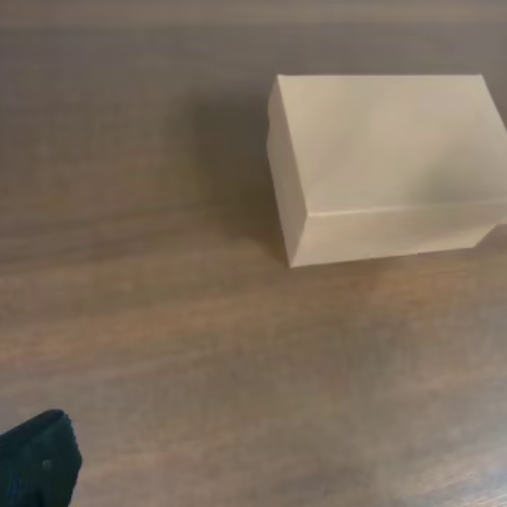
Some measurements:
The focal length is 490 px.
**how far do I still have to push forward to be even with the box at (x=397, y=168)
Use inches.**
12

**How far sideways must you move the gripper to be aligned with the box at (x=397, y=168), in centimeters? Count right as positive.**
6

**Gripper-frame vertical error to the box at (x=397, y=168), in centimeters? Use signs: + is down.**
3

